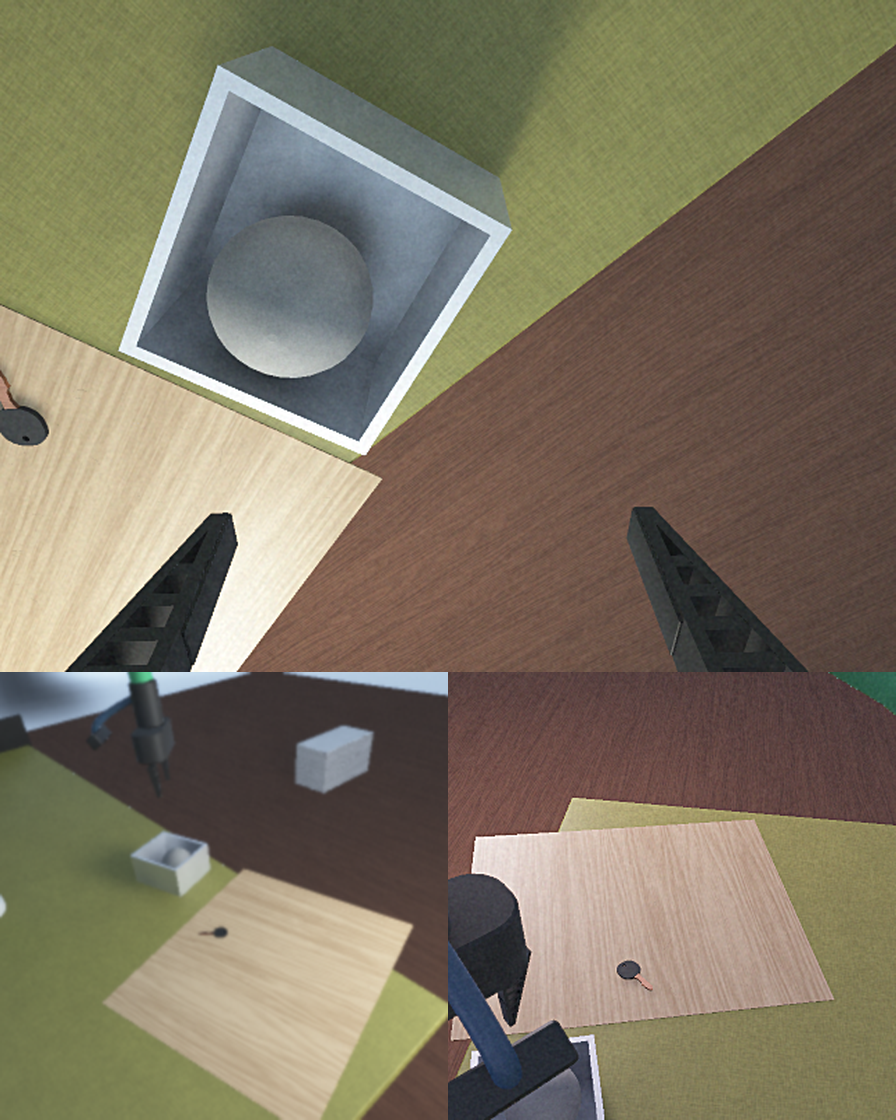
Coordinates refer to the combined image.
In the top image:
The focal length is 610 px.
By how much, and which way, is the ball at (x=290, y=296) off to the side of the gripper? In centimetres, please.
left: 5.4 centimetres
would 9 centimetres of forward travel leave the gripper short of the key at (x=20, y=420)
yes
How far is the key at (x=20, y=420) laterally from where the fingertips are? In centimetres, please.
left: 23.4 centimetres
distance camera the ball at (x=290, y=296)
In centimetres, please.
around 23.4 centimetres
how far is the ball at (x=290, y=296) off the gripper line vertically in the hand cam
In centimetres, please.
up: 0.3 centimetres
